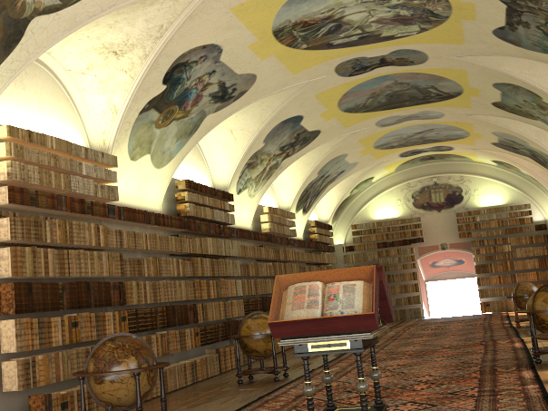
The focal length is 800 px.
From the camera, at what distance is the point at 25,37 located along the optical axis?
12.1 meters

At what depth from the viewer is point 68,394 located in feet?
40.9

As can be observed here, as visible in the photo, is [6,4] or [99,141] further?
[99,141]

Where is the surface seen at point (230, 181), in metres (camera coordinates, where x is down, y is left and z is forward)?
(-0.71, 1.29, 23.97)

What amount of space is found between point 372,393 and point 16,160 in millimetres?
6875

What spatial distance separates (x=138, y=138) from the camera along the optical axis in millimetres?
17285

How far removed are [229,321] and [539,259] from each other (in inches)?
814

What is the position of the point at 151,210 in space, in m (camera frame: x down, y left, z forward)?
(0.11, 2.92, 19.04)

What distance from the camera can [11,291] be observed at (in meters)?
12.2

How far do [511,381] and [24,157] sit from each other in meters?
8.55

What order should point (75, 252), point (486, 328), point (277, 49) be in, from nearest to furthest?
point (75, 252), point (277, 49), point (486, 328)

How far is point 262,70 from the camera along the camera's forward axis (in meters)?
19.1

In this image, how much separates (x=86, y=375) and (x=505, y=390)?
20.1ft

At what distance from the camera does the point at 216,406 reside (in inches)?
539

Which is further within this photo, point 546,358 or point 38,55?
point 546,358

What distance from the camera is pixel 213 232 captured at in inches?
849

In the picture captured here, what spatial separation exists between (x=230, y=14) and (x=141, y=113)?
9.71 ft

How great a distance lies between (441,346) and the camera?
21.4m

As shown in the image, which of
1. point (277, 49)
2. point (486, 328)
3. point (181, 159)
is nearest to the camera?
point (277, 49)

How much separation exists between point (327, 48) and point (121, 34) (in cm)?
608

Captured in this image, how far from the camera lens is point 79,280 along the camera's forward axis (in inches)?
607

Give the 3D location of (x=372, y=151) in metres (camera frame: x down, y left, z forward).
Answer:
(-2.23, -4.08, 33.55)

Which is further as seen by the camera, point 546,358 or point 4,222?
point 546,358
